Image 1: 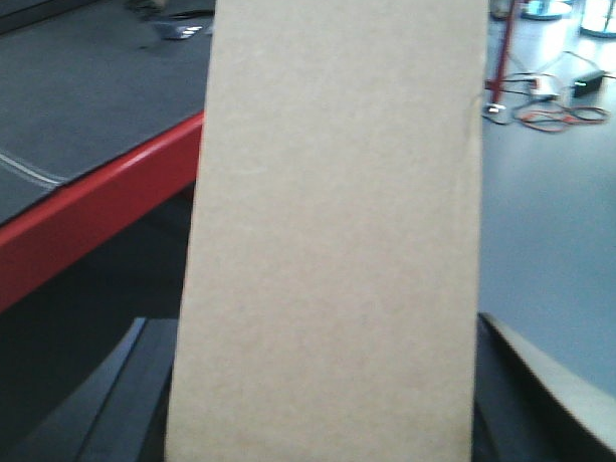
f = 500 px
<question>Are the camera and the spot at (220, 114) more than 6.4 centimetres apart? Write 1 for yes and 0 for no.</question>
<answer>1</answer>
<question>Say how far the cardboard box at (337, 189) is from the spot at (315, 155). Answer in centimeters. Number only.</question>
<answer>0.7</answer>
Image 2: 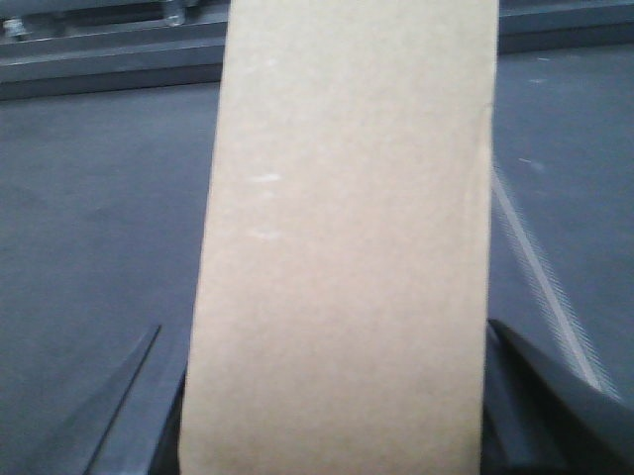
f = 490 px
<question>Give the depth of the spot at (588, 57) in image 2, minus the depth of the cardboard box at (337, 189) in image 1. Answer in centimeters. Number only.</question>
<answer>77.0</answer>
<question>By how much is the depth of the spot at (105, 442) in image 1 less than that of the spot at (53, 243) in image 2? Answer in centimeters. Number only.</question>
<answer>60.3</answer>
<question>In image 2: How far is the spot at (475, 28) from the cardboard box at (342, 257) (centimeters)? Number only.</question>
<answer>4.7</answer>
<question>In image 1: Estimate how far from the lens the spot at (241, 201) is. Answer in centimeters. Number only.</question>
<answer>8.5</answer>
